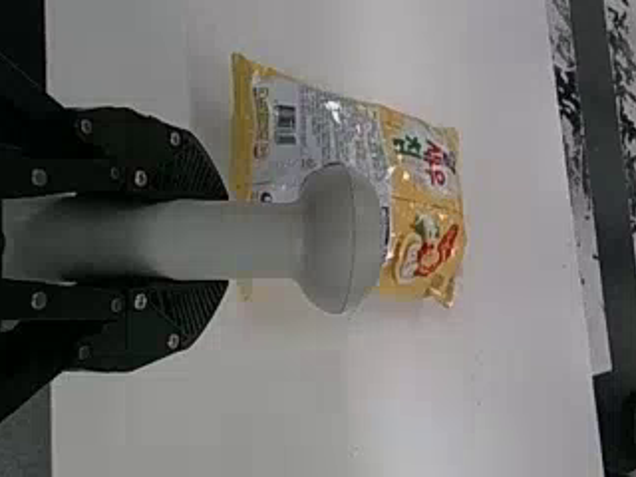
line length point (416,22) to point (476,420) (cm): 44.7
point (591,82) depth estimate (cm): 197.3
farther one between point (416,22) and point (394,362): point (416,22)
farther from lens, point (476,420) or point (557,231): point (557,231)
